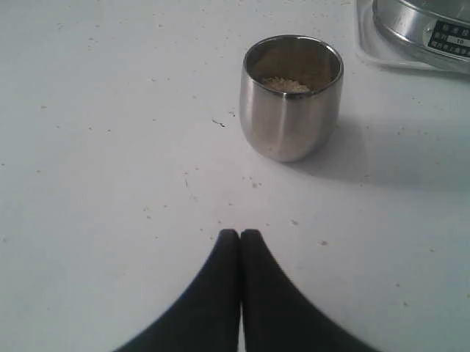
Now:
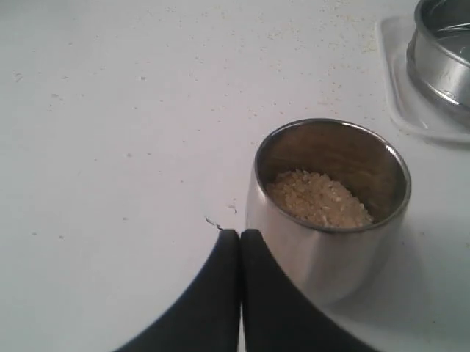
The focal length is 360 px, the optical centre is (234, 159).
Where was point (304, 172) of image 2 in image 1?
[281, 79]
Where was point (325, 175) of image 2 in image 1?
[296, 81]
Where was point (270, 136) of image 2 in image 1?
[255, 45]
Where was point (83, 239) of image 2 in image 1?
[124, 132]
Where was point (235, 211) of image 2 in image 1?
[233, 115]
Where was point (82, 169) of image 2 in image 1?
[118, 89]
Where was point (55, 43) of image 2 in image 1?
out of view
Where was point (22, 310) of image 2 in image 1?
[88, 171]
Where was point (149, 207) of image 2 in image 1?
[170, 113]
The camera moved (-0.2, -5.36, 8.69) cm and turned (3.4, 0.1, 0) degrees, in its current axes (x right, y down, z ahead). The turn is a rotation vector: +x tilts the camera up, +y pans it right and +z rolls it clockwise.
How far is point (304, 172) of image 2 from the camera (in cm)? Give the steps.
Match in image 1: (281, 79)
Lens distortion: small
With the camera's turn undone = (281, 79) rotated by (-3.4, -0.1, 0) degrees = (280, 101)
Disparity in y = 101 - 172 = -71 px
Pixels from centre = 101 - 159 = -58 px
Depth = (focal length × move down - pixels from centre × move ahead) / disparity = (360 × (-5.36) - (-58) × 8.69) / (-71) = (-1929.6 - (-504.02)) / (-71) = -1425.58 / (-71) = 20.1 cm
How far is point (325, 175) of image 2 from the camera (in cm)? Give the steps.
Match in image 1: (296, 81)
Lens distortion: small
With the camera's turn undone = (296, 81) rotated by (-3.4, -0.1, 0) degrees = (295, 103)
Disparity in y = 103 - 175 = -72 px
Pixels from centre = 103 - 159 = -56 px
Depth = (focal length × move down - pixels from centre × move ahead) / disparity = (360 × (-5.36) - (-56) × 8.69) / (-72) = (-1929.6 - (-486.64)) / (-72) = -1442.96 / (-72) = 20.0 cm
